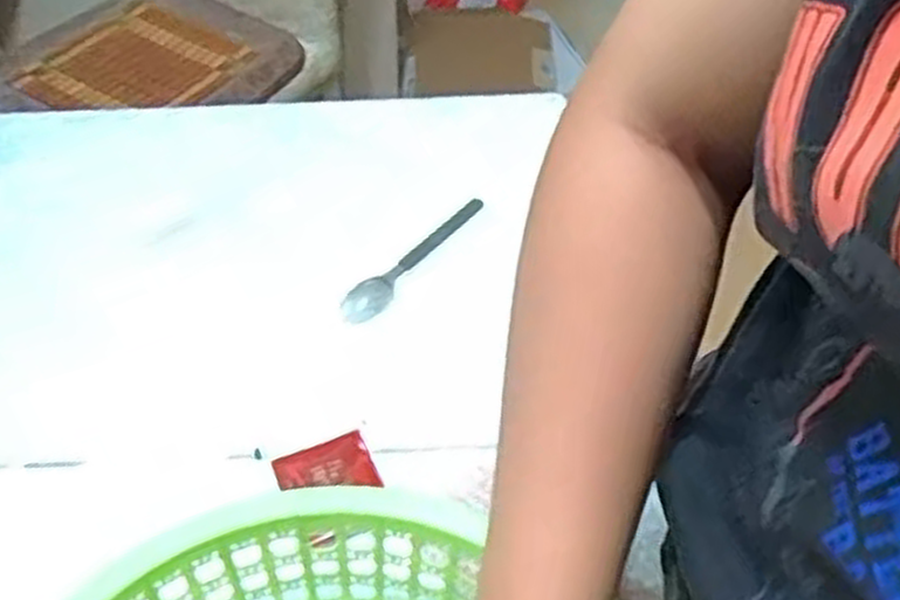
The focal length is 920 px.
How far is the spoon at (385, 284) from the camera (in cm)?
73.5
